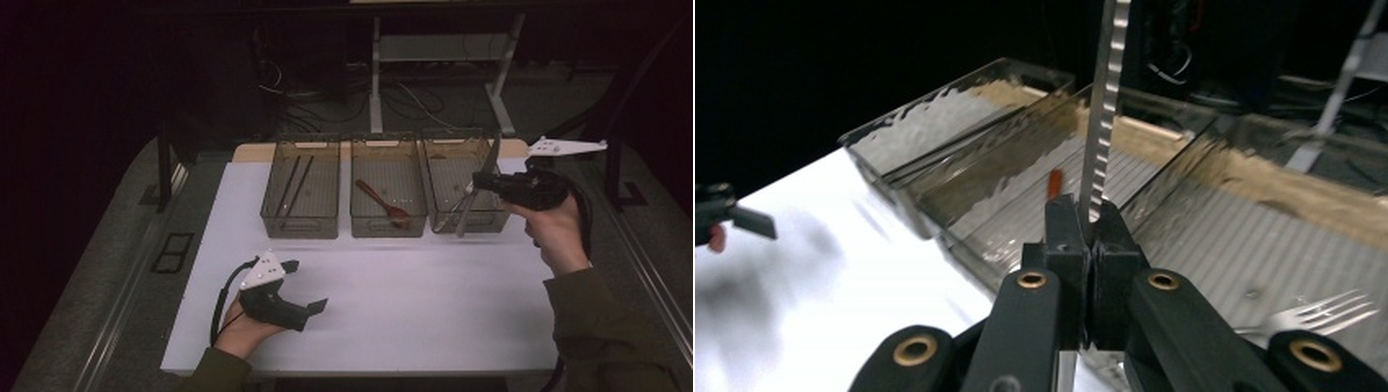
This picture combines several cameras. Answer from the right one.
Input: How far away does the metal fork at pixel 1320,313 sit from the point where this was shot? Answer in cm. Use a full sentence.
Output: The metal fork at pixel 1320,313 sits 26.2cm from the camera.
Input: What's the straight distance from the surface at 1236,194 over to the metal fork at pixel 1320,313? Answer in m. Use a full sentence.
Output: The metal fork at pixel 1320,313 lies at a distance from the surface at 1236,194 of about 0.133m.
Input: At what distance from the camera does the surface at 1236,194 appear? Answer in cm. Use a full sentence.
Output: The z-distance from the camera to the surface at 1236,194 is 36.0cm.
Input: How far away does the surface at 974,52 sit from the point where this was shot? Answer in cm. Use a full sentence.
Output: From the lens, the surface at 974,52 is about 125.9cm away.
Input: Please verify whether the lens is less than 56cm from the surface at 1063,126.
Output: Yes
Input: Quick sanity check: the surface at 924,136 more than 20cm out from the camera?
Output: Yes
